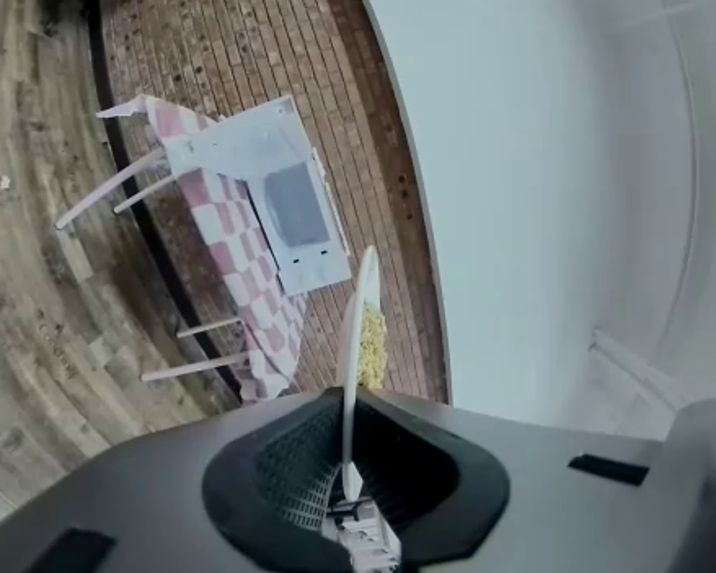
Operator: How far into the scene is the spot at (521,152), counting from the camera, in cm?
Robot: It's 97.4 centimeters away.
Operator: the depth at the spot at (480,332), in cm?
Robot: The depth is 135.9 centimeters.
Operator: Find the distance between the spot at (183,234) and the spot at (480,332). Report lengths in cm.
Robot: Just about 169.3 centimeters.
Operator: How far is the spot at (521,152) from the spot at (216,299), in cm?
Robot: Just about 171.7 centimeters.
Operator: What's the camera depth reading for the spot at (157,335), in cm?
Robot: 99.1 centimeters from the camera.
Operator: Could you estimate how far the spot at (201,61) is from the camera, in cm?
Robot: It's 75.6 centimeters away.
